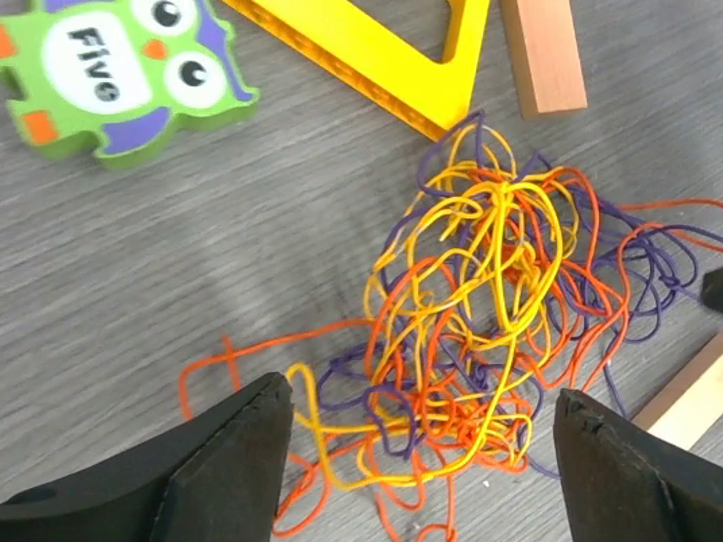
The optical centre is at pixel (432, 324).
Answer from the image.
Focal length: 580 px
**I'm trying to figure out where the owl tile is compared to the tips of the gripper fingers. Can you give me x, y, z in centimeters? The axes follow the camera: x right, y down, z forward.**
(-9.3, -9.7, 2.6)

